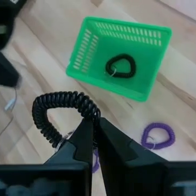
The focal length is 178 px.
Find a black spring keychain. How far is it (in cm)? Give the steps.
Location: (121, 65)
Endpoints: (105, 66), (135, 66)
Size in the image = 135 - 105 = 30 px
Real size ≈ 5.4 cm
Distance = focal length × real size / size in the image = 178 × 5.4 / 30 = 32.0 cm
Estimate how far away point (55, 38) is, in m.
0.422
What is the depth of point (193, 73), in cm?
28.1
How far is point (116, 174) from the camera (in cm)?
6.7
